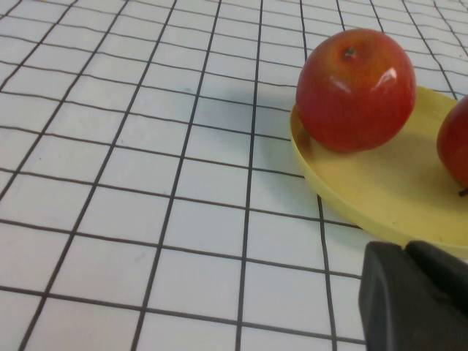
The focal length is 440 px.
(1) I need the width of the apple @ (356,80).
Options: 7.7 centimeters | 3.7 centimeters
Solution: 7.7 centimeters
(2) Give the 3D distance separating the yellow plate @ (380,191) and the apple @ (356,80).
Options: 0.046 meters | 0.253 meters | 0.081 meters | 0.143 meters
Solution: 0.081 meters
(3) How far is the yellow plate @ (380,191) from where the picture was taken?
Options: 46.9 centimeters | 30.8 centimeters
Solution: 30.8 centimeters
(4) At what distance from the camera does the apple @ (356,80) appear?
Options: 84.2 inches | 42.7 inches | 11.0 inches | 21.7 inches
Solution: 11.0 inches
